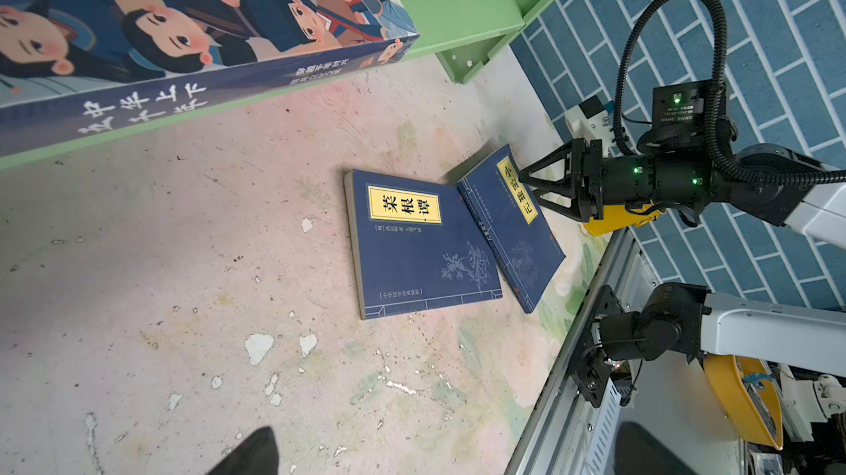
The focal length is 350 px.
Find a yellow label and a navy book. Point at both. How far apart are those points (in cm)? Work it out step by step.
Yellow label: at (393, 204), depth ≈ 35.7 cm
Navy book: at (425, 265), depth ≈ 36.4 cm
Gap across the image ≈ 6.6 cm
Depth gap = 36.4 - 35.7 = 0.7 cm
Distance = √(gap across the image² + depth gap²) = √(6.6² + 0.7²) = 6.6 cm
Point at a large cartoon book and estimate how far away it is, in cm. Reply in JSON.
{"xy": [143, 9], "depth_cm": 13.2}
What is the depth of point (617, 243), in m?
0.694
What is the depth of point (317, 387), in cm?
27.5
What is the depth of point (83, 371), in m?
0.199
